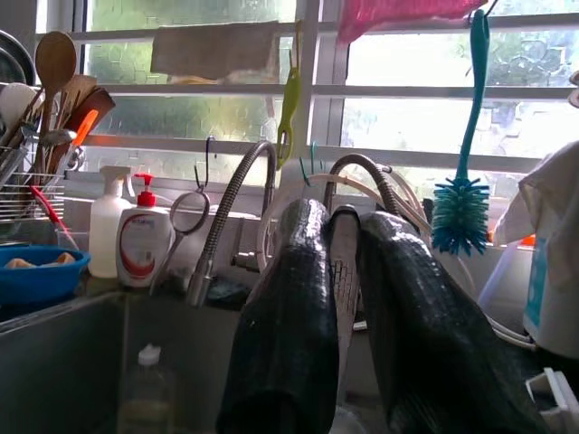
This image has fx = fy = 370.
The teal bottle brush at pixel (461, 203) closer than the spot at pixel (366, 305)? Reply YES or NO.
NO.
Figure out the depth difference between the spot at pixel (229, 18) and the closer spot at pixel (298, 118)
Measure in centimetres. Answer in a sentence.
The distance from the camera to the spot at pixel (229, 18) exceeds that to the spot at pixel (298, 118) by 13.8 cm.
is the spot at pixel (13, 202) further away than 120 cm from cam
Reply YES or NO.
NO.
What's the distance from my viewpoint to the spot at pixel (126, 266)? Measure in centimetres. Answer in a sentence.
The spot at pixel (126, 266) appears at a camera distance of 59.7 cm.
The spot at pixel (487, 89) nearer to the lens than the spot at pixel (342, 119)? Reply YES or NO.
YES.
Straight-line distance, the teal bottle brush at pixel (461, 203) to the spot at pixel (487, 89)? Measure in centimetres. Answer in a sentence.
distance from the teal bottle brush at pixel (461, 203) to the spot at pixel (487, 89) is roughly 25.1 cm
